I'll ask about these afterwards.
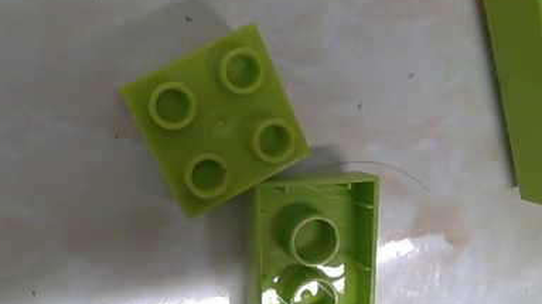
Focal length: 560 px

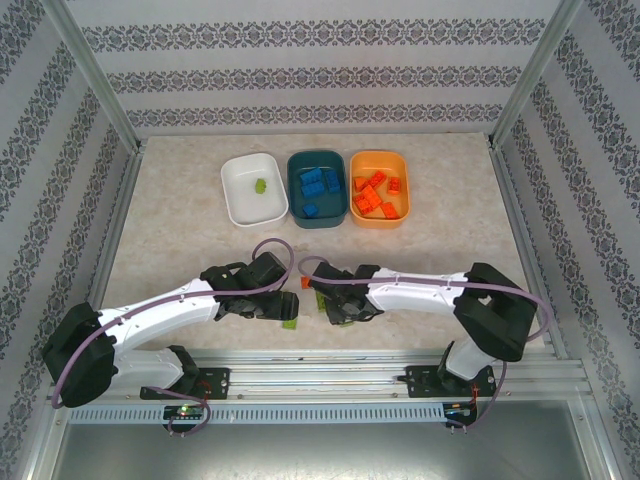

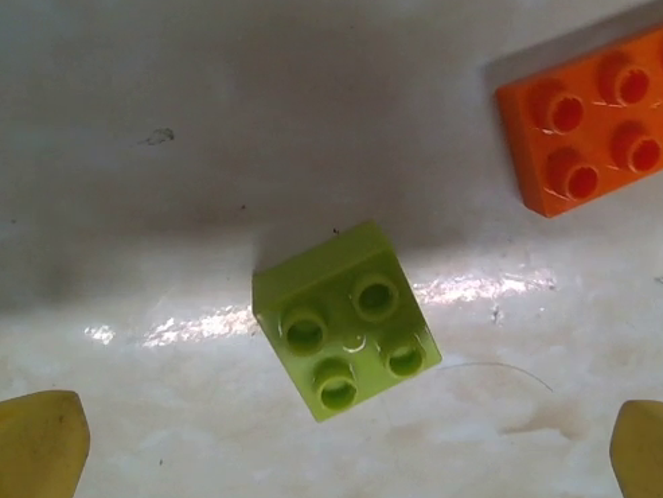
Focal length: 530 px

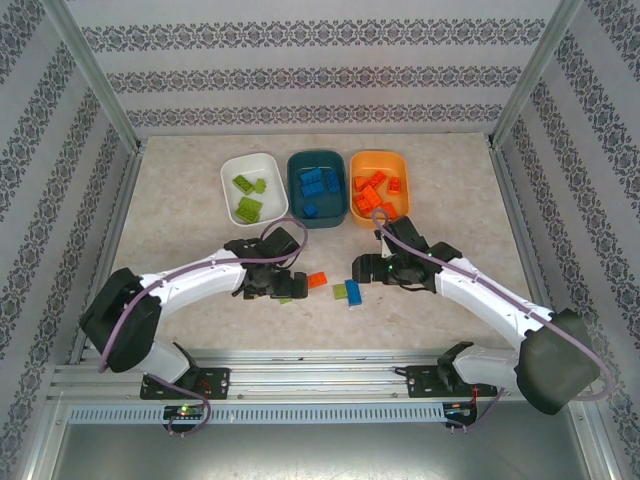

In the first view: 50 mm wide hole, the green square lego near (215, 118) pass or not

Yes.

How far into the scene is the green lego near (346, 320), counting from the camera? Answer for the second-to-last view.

The camera is separated from the green lego near (346, 320) by 111 mm.

